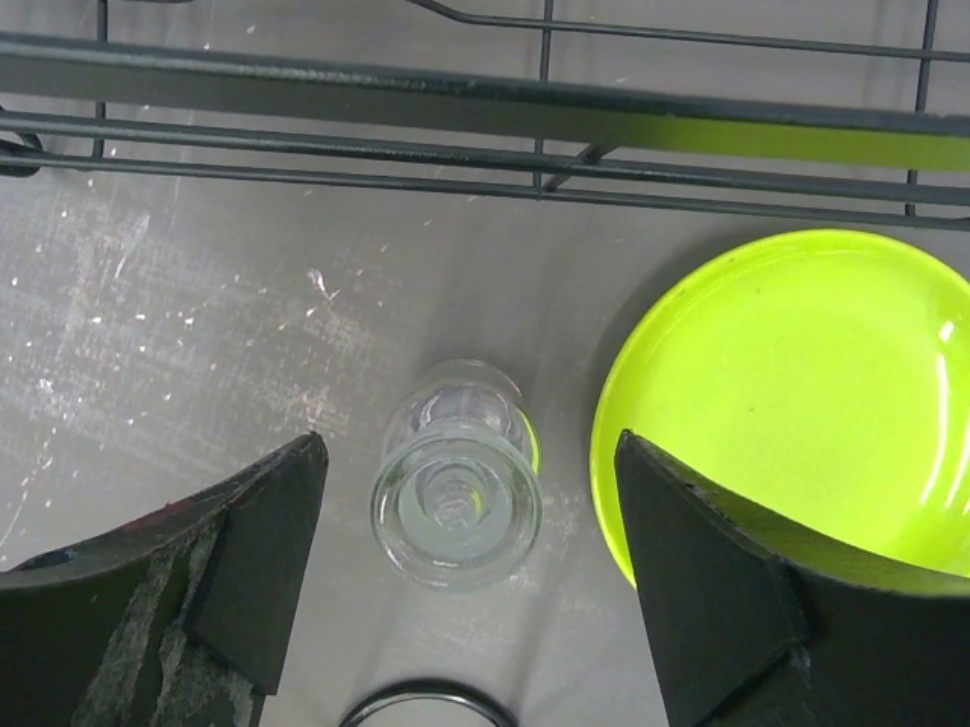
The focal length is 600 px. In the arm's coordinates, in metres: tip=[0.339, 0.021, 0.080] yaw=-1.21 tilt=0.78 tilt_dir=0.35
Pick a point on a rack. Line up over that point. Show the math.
Rack: at (641, 137)
Where the gripper would land: (470, 449)
Offset right in the picture ≈ 0.017 m
Offset up in the picture ≈ 0.051 m
Picture right, in the arm's axes = (cos(yaw), sin(yaw)) = (cos(-1.21), sin(-1.21)) = (0.353, -0.936)
Picture up, in the arm's axes = (-sin(yaw), cos(yaw)) = (0.936, 0.353)
Move = offset right · picture right + offset up · picture up = 0.017 · (0.353, -0.936) + 0.051 · (0.936, 0.353) = (0.054, 0.002) m
Goal = tip + move = (0.339, 0.021) + (0.054, 0.002) = (0.393, 0.023) m
Length of the move = √(0.054² + 0.002²) = 0.054 m
Lined up to begin with (within 0.02 m)? 0.054 ≥ 0.02, so no
